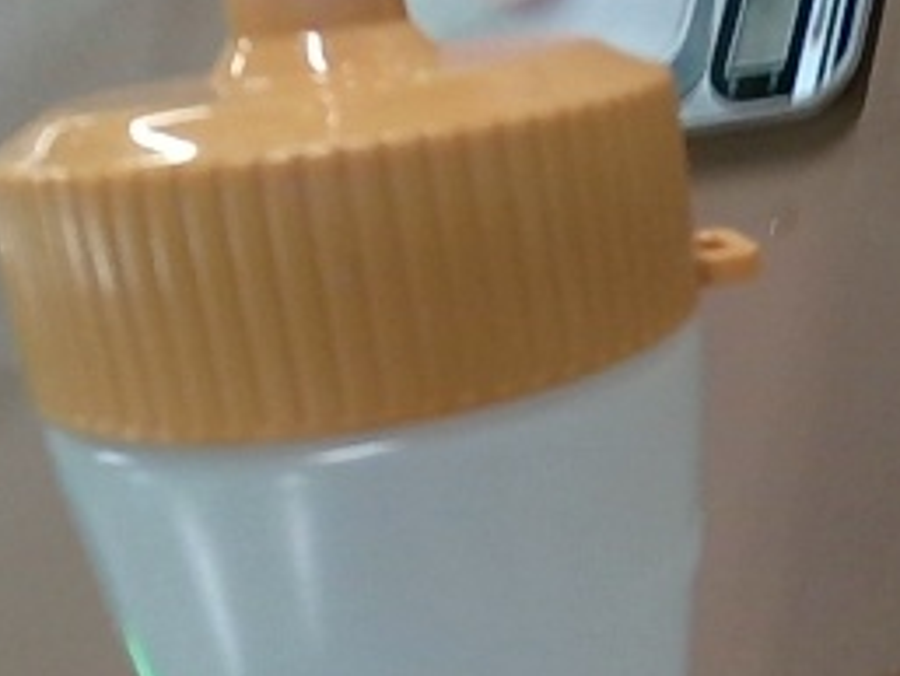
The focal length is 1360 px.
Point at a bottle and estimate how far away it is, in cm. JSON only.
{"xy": [348, 292], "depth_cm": 8.4}
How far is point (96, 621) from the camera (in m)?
0.527
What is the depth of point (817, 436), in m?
0.389
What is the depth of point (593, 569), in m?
0.099
